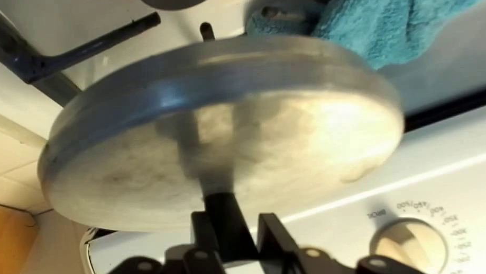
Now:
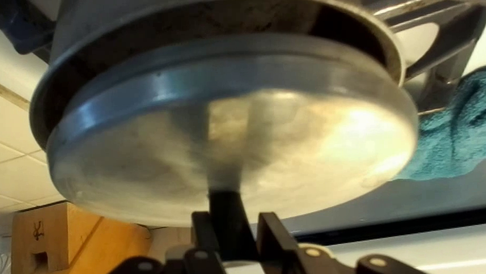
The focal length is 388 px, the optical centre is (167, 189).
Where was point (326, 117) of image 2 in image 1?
moved
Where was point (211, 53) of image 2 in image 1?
moved
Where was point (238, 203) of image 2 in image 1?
moved
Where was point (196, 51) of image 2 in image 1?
moved
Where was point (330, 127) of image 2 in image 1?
moved
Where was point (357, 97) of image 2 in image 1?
moved
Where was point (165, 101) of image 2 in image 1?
moved
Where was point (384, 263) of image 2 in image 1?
on the gripper
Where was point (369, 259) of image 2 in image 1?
on the gripper
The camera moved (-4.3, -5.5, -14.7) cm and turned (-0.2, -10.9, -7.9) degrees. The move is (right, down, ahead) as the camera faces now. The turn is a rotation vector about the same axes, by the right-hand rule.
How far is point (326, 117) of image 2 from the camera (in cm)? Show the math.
Match in image 1: it moved, so can't triangulate
Depth by eye: about 11.8 cm
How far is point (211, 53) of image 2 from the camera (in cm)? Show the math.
Match in image 1: it moved, so can't triangulate
Depth by eye: about 10.9 cm
